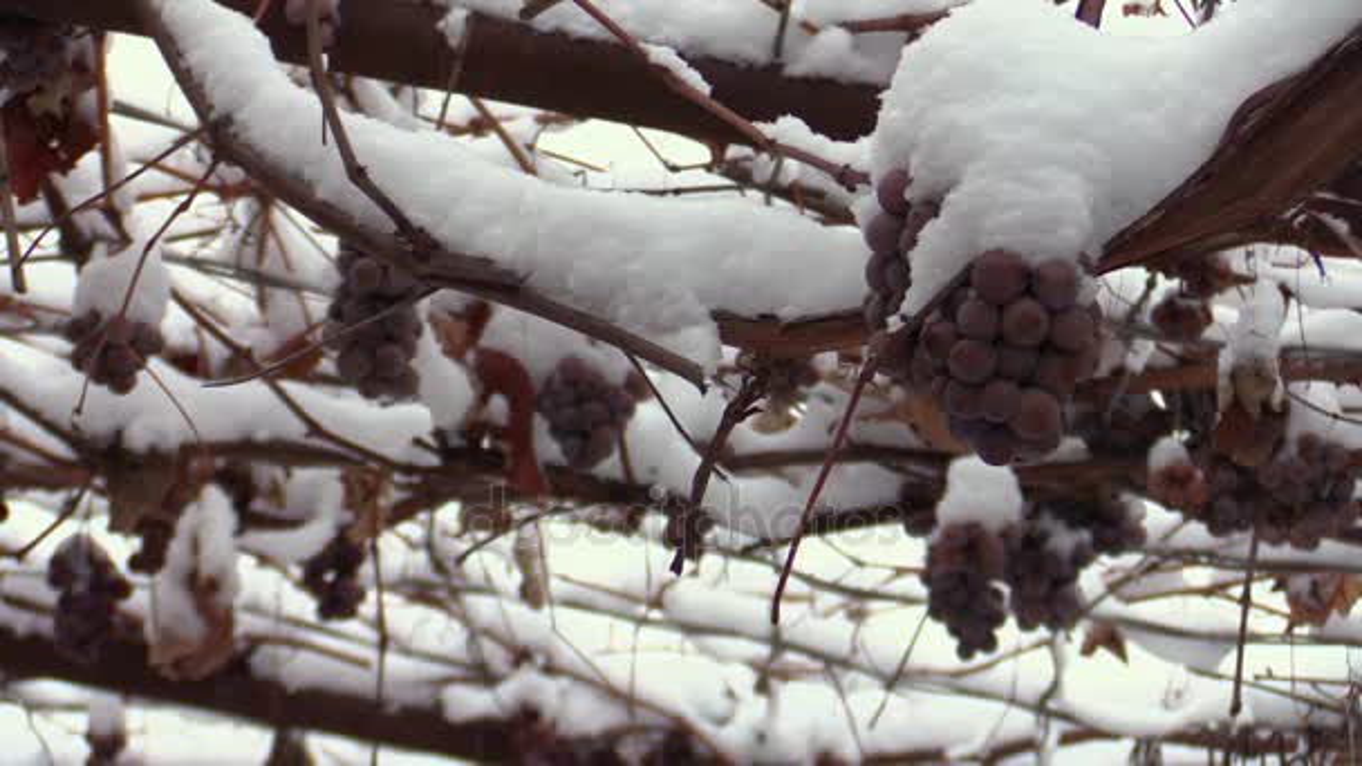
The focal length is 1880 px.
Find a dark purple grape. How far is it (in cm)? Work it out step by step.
Location: (379, 334)
Endpoints: (364, 254), (386, 397)
Apparent span = √((386 - 364)² + (397 - 254)²) = 145 px
Physical span ≈ 8.0 cm
Distance = focal length × physical span / apparent span = 1880 × 8.0 / 145 = 103.7 cm
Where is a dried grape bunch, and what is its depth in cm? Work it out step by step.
Location: (1009, 355)
Endpoints: (980, 455), (1038, 265)
Apparent span = √((1038 - 980)² + (455 - 265)²) = 199 px
Physical span ≈ 6.5 cm
Distance = focal length × physical span / apparent span = 1880 × 6.5 / 199 = 61.4 cm
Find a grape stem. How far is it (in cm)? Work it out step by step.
Location: (1244, 621)
Endpoints: (1233, 717), (1255, 525)
Apparent span = √((1255 - 1233)² + (717 - 525)²) = 193 px
Physical span ≈ 9.3 cm
Distance = focal length × physical span / apparent span = 1880 × 9.3 / 193 = 90.6 cm
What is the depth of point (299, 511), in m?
1.365
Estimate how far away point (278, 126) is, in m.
0.719
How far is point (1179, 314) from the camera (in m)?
1.067
